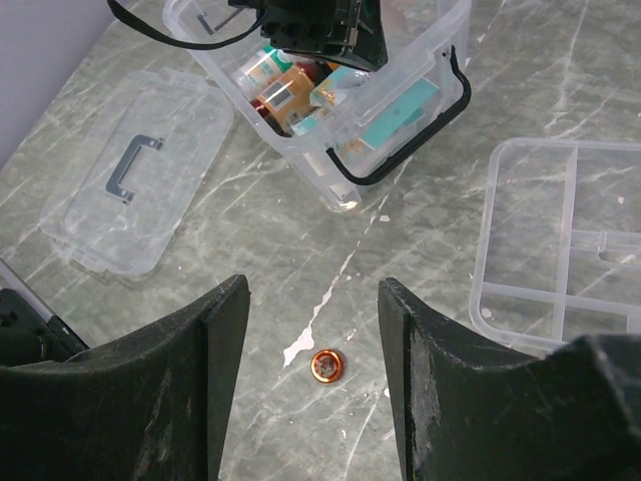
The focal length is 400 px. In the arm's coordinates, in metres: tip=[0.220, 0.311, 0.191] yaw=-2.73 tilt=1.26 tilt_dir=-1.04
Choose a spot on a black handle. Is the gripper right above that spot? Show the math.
Black handle: pixel (453, 112)
Spot straight below the gripper: (398, 335)
Error right in the picture ≈ 0.059 m
Error up in the picture ≈ 0.145 m
Picture right, in the arm's axes = (cos(yaw), sin(yaw)) = (cos(-2.73), sin(-2.73)) = (-0.916, -0.400)
Picture up, in the arm's axes = (-sin(yaw), cos(yaw)) = (0.400, -0.916)
Move = error right · picture right + error up · picture up = 0.059 · (-0.916, -0.400) + 0.145 · (0.400, -0.916) = (0.004, -0.156) m
Goal = tip + move = (0.220, 0.311) + (0.004, -0.156) = (0.224, 0.155) m
Length of the move = √(0.004² + (-0.156)²) = 0.156 m
Lined up (within 0.02 m)? 0.156 ≥ 0.02, so no
